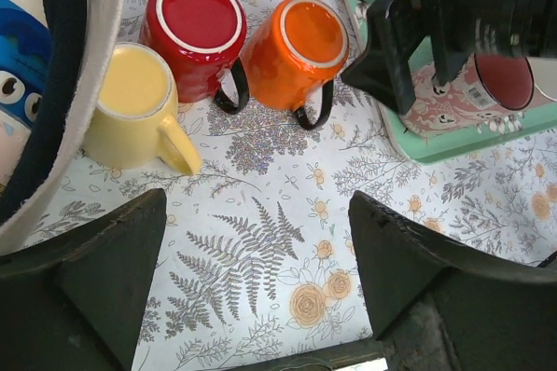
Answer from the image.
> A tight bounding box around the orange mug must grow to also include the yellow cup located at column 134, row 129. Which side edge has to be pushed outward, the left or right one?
left
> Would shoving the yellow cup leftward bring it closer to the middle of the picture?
no
